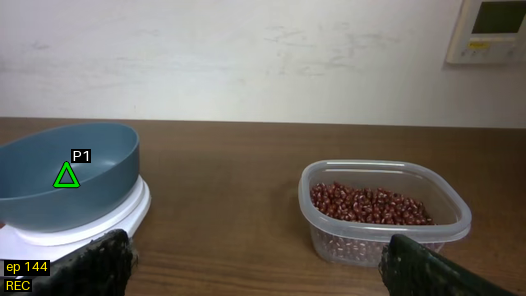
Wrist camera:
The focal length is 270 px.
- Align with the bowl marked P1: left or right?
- Left, that's it.
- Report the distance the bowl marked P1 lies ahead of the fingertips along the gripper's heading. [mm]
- Something like 244 mm.
